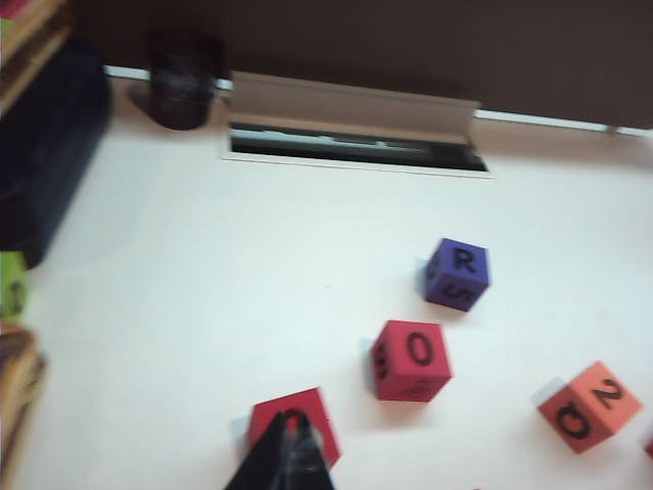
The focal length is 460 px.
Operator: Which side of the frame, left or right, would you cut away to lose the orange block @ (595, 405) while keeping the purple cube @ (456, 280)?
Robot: right
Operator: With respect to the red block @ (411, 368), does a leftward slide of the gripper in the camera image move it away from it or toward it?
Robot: away from it
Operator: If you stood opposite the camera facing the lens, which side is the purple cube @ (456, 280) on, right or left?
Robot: left
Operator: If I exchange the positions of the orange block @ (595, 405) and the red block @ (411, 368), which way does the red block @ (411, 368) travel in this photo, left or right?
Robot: right
